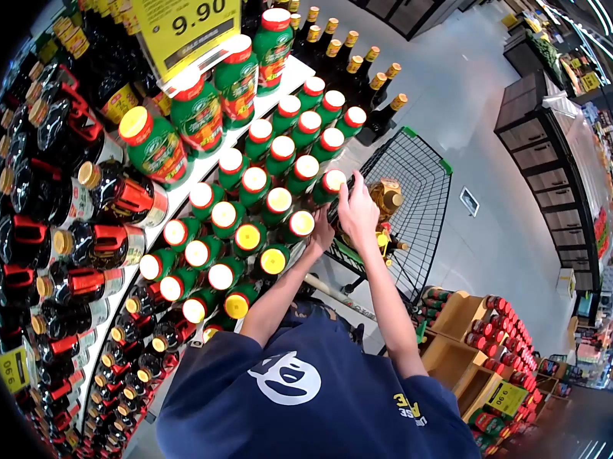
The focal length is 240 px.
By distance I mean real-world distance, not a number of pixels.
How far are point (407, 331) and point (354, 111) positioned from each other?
1.730 ft

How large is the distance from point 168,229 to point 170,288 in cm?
12.4

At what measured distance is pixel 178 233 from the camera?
446mm

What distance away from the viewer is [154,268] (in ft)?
1.41

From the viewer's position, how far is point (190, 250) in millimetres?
451

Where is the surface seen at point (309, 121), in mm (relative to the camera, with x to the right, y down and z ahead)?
(2, -255, 520)

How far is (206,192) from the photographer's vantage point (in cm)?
46.7

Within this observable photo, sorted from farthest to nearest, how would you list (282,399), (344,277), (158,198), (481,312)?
(344,277), (481,312), (158,198), (282,399)

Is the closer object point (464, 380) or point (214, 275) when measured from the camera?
point (214, 275)

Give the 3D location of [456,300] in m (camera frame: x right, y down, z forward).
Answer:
(1.028, 0.501, 1.346)

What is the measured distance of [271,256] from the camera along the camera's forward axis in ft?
1.58

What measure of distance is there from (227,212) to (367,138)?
0.64 m

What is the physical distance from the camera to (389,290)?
427 mm

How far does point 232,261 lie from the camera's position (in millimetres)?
502

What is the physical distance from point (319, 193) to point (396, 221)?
85.4 centimetres

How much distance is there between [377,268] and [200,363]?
1.157 feet

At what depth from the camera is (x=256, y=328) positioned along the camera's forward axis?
1.355 feet

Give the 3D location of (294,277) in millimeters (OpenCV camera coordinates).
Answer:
(-28, 109, 533)

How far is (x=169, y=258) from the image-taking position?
1.605ft

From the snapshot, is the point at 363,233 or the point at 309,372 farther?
the point at 363,233

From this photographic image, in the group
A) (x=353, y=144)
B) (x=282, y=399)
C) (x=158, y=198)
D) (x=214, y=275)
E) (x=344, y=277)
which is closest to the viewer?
(x=282, y=399)

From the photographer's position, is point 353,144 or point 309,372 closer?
point 309,372

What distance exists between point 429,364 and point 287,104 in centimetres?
150.7
